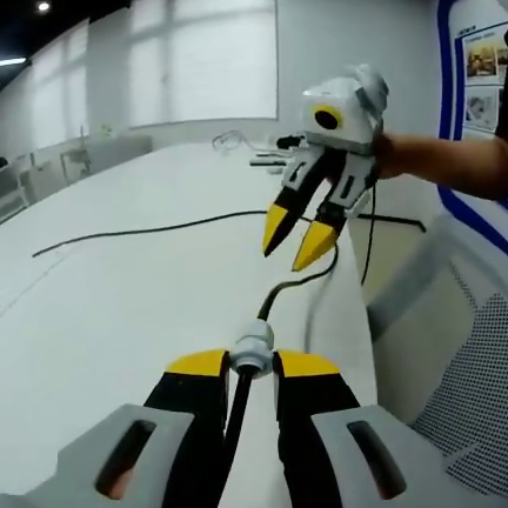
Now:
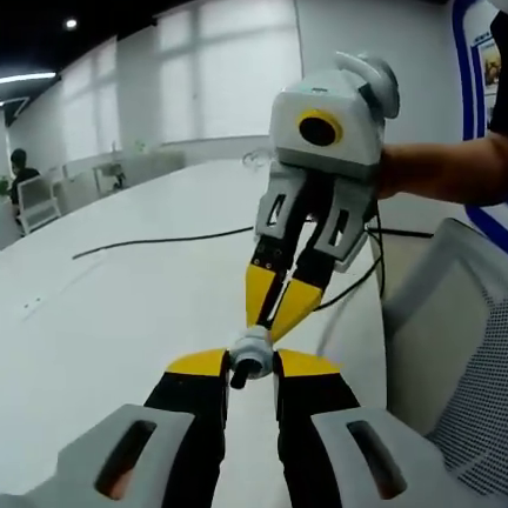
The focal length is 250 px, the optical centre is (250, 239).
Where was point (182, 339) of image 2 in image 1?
[161, 344]
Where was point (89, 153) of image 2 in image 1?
[57, 140]
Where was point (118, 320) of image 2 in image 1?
[89, 325]
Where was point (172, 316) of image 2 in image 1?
[147, 318]
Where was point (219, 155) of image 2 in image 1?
[188, 139]
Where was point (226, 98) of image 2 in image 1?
[197, 80]
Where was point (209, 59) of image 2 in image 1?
[182, 41]
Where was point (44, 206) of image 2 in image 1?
[11, 197]
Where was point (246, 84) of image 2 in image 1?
[218, 66]
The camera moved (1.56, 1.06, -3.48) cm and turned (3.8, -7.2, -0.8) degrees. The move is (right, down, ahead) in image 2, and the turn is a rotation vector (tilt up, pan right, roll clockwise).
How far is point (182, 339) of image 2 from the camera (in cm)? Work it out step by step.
Match in image 1: (161, 344)
Lens distortion: too large to triangulate
Depth ≈ 30.9 cm
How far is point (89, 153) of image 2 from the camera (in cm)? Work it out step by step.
Match in image 1: (57, 140)
Lens distortion: too large to triangulate
Depth ≈ 314.2 cm
